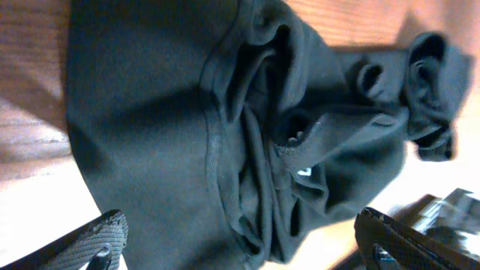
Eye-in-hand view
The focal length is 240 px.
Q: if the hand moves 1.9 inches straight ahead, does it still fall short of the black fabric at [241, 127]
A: Yes
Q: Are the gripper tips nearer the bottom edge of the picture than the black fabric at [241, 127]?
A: Yes
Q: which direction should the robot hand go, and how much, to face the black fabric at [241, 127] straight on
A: Right 0.0 inches and up 0.5 inches
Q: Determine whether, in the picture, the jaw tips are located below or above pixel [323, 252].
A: Above
